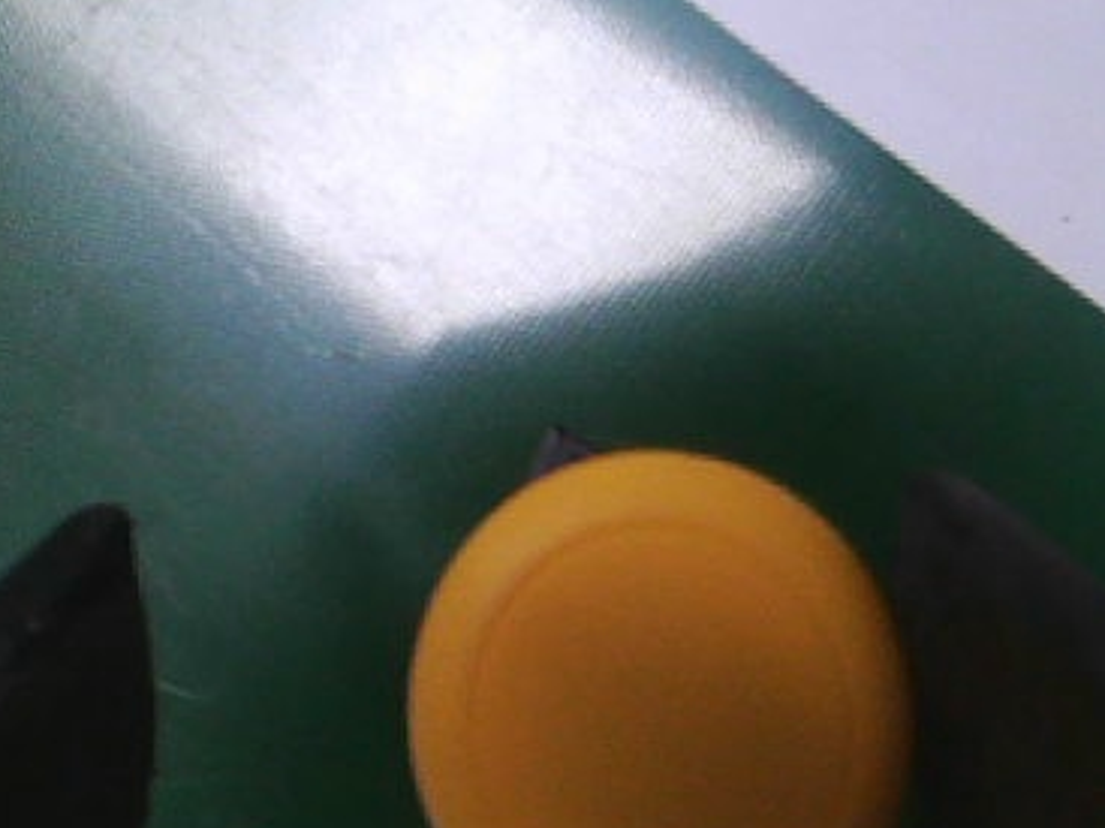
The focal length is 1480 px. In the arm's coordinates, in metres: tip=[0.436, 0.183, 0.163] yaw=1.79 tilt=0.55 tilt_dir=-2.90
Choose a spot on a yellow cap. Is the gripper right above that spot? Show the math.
Yellow cap: pixel (660, 700)
Spot straight below the gripper: (543, 609)
Offset right in the image ≈ 0.009 m
Offset up in the image ≈ -0.006 m
Image right, in the arm's axes = (cos(yaw), sin(yaw)) = (cos(1.79), sin(1.79)) = (-0.217, 0.976)
Image up, in the arm's axes = (-sin(yaw), cos(yaw)) = (-0.976, -0.217)
Move = offset right * image right + offset up * image up = 0.009 * (-0.217, 0.976) + (-0.006) * (-0.976, -0.217) = (0.004, 0.010) m
Target = tip + move = (0.436, 0.183) + (0.004, 0.010) = (0.440, 0.193) m
Distance to move = sqrt(0.004^2 + 0.010^2) = 0.011 m
Lined up (within 0.02 m)? 0.011 < 0.02, so yes
